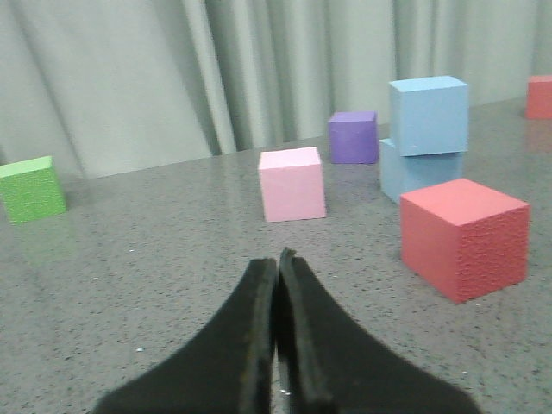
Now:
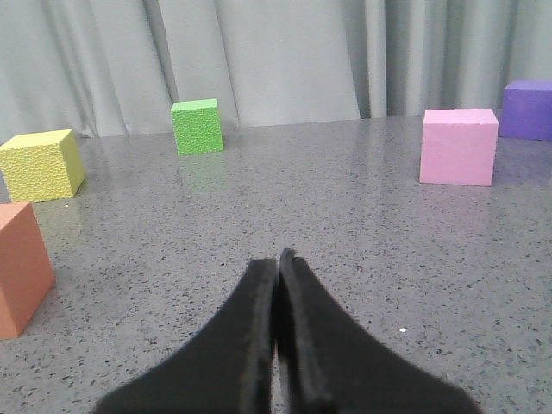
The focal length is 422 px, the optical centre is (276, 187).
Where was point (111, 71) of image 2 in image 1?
out of view
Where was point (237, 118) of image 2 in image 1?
[80, 170]
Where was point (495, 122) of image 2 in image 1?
[318, 162]
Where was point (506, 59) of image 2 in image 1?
[331, 88]
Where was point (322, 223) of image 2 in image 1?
[175, 286]
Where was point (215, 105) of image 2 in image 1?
[48, 165]
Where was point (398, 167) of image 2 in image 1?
[248, 208]
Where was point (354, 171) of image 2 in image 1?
[207, 218]
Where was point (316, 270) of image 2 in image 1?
[170, 343]
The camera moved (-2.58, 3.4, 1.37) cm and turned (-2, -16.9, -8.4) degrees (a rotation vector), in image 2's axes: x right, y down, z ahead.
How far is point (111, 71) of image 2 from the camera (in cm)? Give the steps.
Match in image 1: out of view, so can't triangulate
Estimated depth ≈ 65.4 cm
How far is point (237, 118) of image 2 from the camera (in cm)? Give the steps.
Match in image 1: (80, 170)
Lens distortion: small
Without the rotation = (80, 170) rotated by (2, 16.9, 8.4) degrees = (221, 140)
Parallax in y = 140 − 118 = 22 px
Pixels from centre = 140 − 187 = -47 px
Depth = (focal length × move down − pixels from centre × move ahead) / parallax = (422 × 3.4 − (-47) × 1.37) / 22 = (1434.8 − (-64.39)) / 22 = 1499.19 / 22 = 68.1 cm
